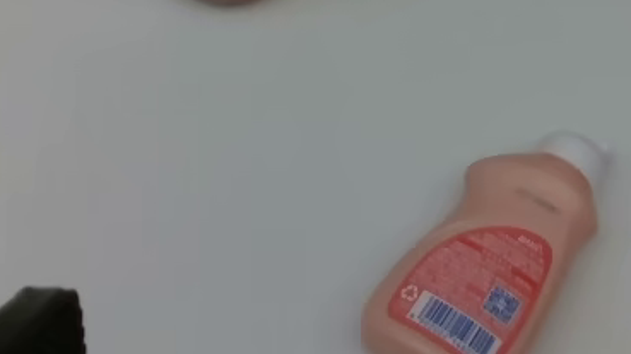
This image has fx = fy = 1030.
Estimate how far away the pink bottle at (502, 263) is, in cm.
35.9
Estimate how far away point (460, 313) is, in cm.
35.5
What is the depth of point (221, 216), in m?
0.405
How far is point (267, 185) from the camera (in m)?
0.414
